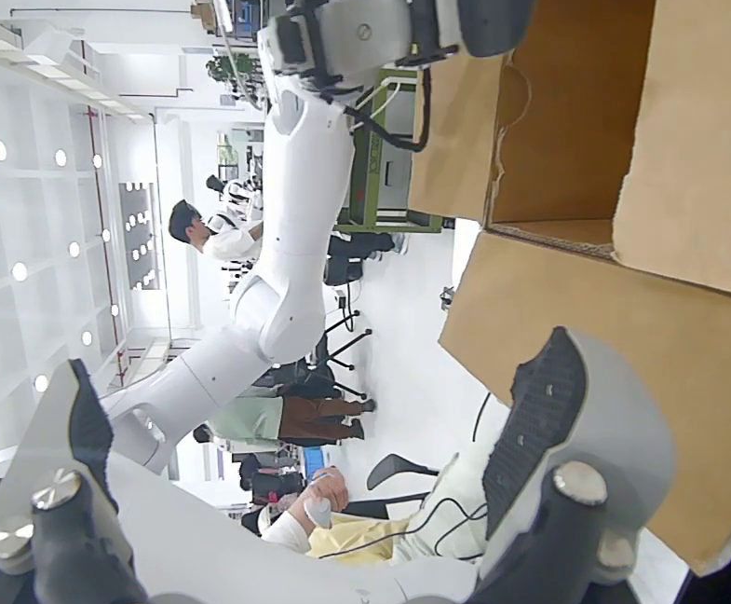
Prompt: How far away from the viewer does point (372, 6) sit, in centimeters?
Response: Roughly 27.4 cm.

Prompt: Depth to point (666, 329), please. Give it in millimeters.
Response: Roughly 245 mm.

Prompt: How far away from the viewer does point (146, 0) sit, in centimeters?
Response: Roughly 520.0 cm.

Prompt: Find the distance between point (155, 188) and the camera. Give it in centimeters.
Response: Roughly 640.6 cm.

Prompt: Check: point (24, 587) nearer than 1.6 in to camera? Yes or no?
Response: No.

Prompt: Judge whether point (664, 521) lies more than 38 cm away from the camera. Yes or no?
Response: No.

